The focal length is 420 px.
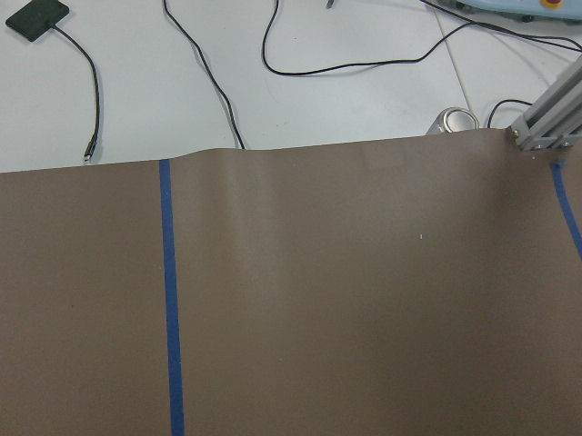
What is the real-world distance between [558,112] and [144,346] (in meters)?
0.426

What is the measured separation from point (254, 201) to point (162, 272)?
10.7cm

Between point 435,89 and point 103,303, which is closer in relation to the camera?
point 103,303

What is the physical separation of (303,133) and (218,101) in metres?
0.124

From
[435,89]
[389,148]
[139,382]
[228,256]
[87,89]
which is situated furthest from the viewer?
[435,89]

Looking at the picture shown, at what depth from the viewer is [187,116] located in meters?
0.561

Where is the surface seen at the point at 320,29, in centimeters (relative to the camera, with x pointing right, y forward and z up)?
(4.4, 63.4, 28.6)

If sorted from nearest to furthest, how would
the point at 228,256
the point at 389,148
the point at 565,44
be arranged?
1. the point at 228,256
2. the point at 389,148
3. the point at 565,44

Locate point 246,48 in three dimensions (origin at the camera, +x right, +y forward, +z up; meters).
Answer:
(-0.064, 0.611, 0.248)

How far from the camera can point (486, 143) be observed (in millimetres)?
449

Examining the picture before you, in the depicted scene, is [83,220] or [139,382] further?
[83,220]

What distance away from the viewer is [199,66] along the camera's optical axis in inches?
23.36

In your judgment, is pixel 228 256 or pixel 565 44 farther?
pixel 565 44

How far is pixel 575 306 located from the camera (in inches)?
15.63

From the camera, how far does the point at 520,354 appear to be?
1.236 feet

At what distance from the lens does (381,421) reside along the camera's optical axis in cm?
34.8

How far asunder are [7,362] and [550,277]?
488mm

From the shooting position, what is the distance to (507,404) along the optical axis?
14.20 inches

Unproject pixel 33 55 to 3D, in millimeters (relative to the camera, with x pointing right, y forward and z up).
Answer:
(-355, 578, 226)

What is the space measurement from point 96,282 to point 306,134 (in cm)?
32.1

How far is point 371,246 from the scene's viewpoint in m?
0.402

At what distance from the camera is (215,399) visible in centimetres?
34.4

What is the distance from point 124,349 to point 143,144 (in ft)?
0.925
